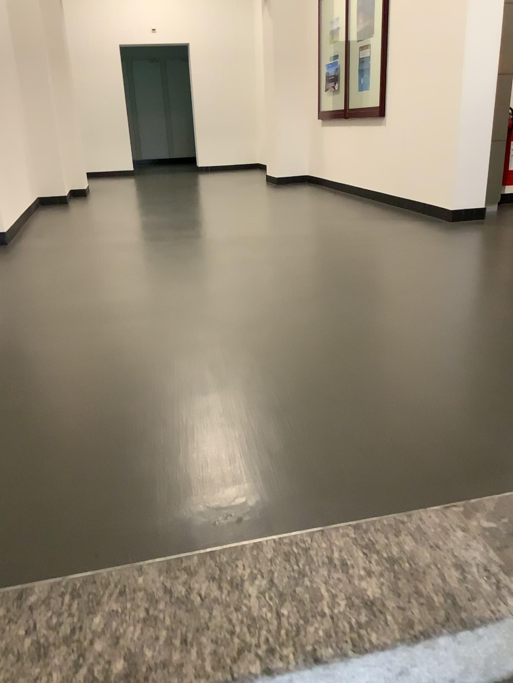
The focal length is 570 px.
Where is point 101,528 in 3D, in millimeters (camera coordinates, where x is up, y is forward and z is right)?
(-425, 1236, -336)

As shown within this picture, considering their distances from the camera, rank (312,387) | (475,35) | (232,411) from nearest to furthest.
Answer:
(232,411)
(312,387)
(475,35)

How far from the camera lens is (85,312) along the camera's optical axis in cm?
276

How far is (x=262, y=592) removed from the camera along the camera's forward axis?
3.44 feet

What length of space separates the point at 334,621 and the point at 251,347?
1.33m

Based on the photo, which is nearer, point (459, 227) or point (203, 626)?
point (203, 626)

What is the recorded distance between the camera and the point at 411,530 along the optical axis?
1187 millimetres

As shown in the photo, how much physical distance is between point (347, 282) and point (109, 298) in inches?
49.4

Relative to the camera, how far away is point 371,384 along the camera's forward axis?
6.11 ft

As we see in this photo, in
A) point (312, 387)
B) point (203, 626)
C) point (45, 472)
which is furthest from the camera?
point (312, 387)

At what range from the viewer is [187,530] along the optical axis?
1216mm

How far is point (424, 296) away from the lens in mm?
2734

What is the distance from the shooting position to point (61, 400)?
6.08ft

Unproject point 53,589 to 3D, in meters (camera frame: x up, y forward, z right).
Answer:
(-0.49, 1.08, -0.38)

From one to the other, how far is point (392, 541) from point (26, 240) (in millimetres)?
4170

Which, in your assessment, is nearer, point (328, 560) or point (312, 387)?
point (328, 560)

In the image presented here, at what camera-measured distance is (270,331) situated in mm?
2387

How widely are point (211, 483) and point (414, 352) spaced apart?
104cm

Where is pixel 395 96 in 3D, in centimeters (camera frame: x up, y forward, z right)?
(203, 483, 120)

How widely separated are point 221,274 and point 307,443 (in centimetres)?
189

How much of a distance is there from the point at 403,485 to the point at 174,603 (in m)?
0.60

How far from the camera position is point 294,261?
11.5 feet

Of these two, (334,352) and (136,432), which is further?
(334,352)
